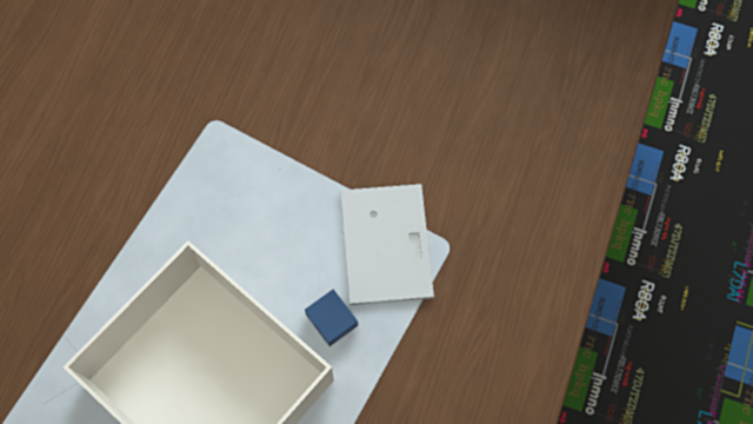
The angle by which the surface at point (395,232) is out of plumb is 90°.
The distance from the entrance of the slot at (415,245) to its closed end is 0.4 centimetres.
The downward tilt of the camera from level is 70°.
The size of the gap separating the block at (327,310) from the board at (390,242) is 0.7 centimetres.
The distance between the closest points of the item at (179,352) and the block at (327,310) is 2.5 centimetres.
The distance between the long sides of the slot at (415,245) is 1.3 centimetres.
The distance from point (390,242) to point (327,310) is 11.2 centimetres.
